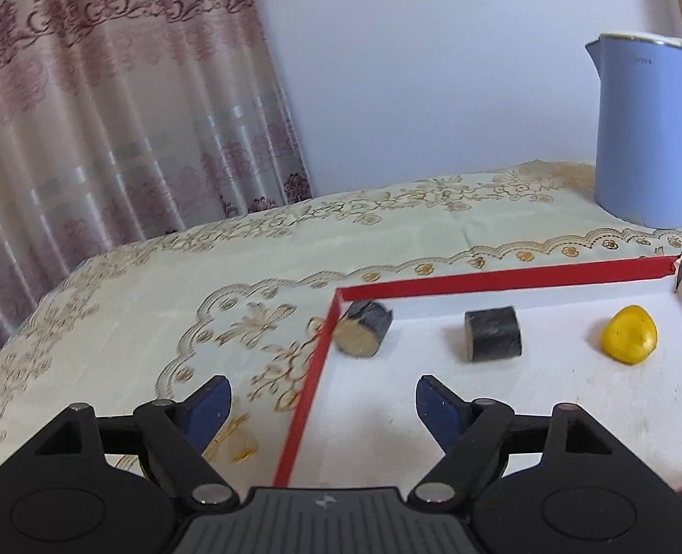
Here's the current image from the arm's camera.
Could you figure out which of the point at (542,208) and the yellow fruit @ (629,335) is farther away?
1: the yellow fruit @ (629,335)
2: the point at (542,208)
2: the point at (542,208)

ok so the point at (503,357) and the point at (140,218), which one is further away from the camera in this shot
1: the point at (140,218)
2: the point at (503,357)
1: the point at (140,218)

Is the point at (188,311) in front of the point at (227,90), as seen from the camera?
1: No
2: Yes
2: Yes

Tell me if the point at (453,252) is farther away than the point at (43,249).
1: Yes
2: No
2: No

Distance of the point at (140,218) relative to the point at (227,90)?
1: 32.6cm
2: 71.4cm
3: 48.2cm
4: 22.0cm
3: 48.2cm

